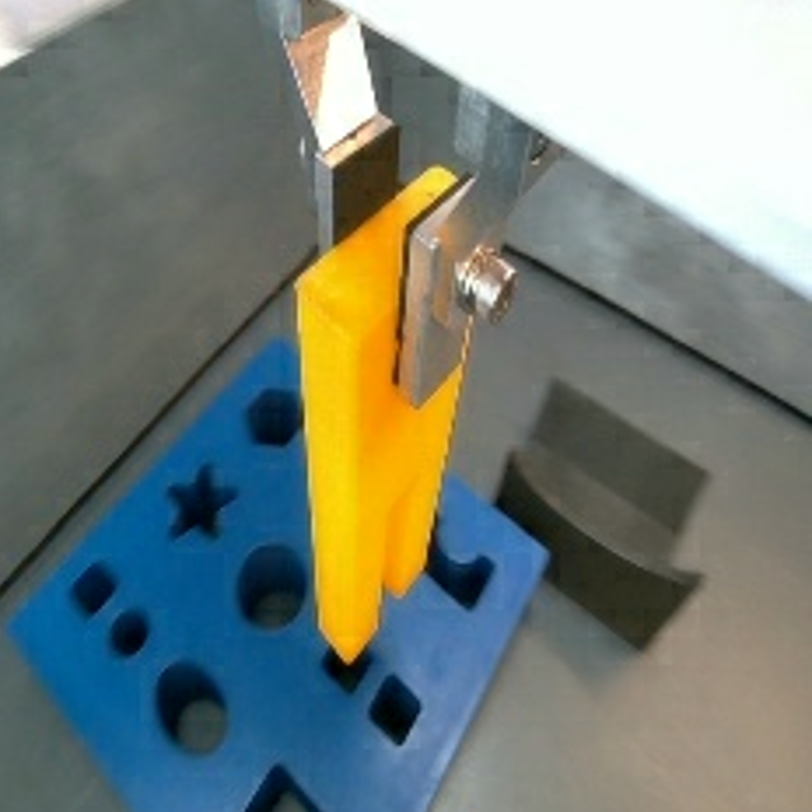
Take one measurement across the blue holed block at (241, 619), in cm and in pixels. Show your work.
Physical size ≈ 22.7 cm
Opposite edges: (109, 515), (439, 775)
Apparent size = √((439 - 109)² + (775 - 515)²) = 420 px
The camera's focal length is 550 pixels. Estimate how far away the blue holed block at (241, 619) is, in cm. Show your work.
Distance = focal length × physical size / apparent size = 550 × 22.7 / 420 = 29.7 cm
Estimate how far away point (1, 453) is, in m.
0.365
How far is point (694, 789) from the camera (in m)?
0.321
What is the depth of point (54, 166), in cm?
38.3
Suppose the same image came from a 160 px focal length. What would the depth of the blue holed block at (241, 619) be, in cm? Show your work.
Distance = focal length × physical size / apparent size = 160 × 22.7 / 420 = 8.6 cm
